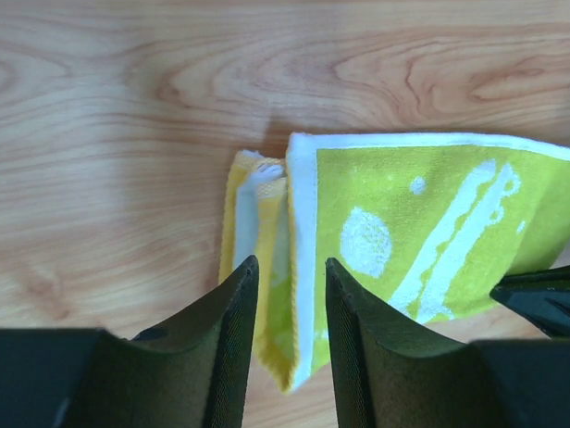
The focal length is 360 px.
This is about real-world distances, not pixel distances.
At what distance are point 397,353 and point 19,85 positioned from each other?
0.509 ft

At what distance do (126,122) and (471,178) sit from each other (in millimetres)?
177

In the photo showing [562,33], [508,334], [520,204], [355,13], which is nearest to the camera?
[355,13]

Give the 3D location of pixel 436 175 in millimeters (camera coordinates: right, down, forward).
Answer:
(81, -21, 192)

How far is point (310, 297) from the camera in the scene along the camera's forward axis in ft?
0.627

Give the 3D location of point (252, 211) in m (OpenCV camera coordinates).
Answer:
(-0.015, -0.001, 0.168)

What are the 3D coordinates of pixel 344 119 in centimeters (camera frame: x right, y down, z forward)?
(2.9, -4.6, 17.7)

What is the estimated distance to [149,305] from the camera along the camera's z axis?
0.193 m

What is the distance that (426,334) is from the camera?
0.074 m

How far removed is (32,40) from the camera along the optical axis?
129 millimetres

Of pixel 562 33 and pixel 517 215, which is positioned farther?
pixel 517 215

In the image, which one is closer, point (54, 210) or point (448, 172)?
point (54, 210)

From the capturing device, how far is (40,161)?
147mm

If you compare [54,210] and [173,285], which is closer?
[54,210]

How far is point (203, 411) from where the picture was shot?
62 millimetres

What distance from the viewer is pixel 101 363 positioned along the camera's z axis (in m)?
0.035

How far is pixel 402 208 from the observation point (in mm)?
195

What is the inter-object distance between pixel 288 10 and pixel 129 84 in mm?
71

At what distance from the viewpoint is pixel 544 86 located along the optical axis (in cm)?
20.3

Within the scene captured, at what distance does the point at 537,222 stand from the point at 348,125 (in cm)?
16.0

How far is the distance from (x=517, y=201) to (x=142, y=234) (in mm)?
217

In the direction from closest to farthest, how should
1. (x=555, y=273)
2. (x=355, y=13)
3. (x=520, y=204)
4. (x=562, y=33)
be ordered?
(x=355, y=13), (x=562, y=33), (x=520, y=204), (x=555, y=273)

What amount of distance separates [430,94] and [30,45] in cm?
17.4
